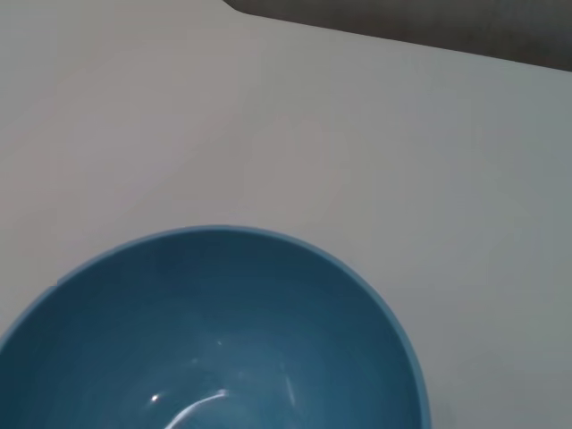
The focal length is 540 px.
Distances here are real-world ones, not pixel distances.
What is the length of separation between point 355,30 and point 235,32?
0.387ft

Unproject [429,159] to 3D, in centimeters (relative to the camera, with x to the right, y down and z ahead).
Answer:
(9.6, -3.9, 38.0)

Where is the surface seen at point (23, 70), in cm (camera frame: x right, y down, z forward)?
(-24.0, -13.0, 48.8)

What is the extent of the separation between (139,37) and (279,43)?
0.136m

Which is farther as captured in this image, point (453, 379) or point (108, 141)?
point (108, 141)

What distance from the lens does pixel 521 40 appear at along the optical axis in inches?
18.42

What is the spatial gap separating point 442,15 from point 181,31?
245 millimetres

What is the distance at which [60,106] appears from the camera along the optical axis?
444mm

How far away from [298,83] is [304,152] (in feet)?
0.300

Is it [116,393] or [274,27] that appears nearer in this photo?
[116,393]

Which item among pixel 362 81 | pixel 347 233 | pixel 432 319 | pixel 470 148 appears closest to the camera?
pixel 432 319

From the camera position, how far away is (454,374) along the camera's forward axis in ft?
0.877

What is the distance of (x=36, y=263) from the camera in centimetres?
32.8

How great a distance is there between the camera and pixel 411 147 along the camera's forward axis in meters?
0.389

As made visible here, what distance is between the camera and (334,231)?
33.7 cm

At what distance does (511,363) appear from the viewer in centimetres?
27.0

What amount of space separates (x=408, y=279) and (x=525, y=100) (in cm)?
20.3

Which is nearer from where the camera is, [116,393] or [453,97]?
[116,393]

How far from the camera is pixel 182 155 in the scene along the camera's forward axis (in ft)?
1.294

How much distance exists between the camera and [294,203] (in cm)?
35.5

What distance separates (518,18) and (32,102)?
41.0cm

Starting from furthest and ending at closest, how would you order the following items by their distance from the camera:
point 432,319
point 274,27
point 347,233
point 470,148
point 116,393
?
point 274,27 > point 470,148 > point 347,233 > point 432,319 > point 116,393

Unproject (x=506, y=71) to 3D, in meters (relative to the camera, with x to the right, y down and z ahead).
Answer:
(0.176, -0.119, 0.448)
